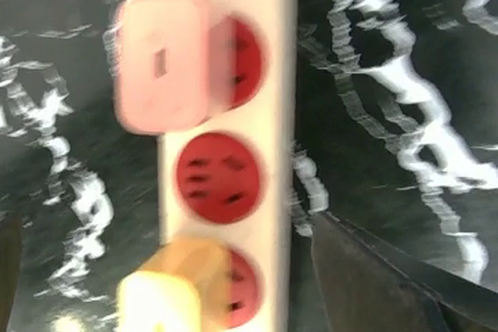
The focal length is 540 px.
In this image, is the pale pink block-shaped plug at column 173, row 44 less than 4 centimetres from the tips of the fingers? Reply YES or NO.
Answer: NO.
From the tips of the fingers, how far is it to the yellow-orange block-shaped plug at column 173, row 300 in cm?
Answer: 4.1 centimetres.
